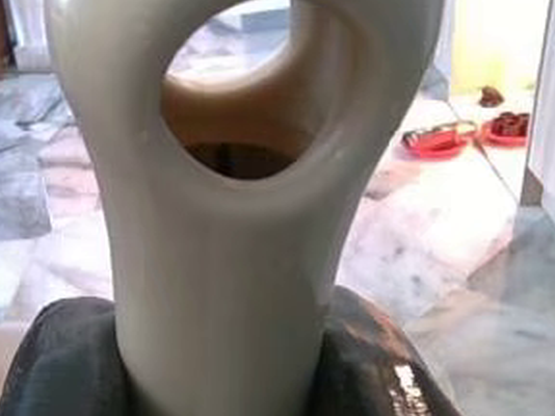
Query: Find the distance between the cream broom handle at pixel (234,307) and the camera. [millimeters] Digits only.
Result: 68
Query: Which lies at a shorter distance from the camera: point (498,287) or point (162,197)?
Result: point (162,197)
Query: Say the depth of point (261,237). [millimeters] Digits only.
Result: 65
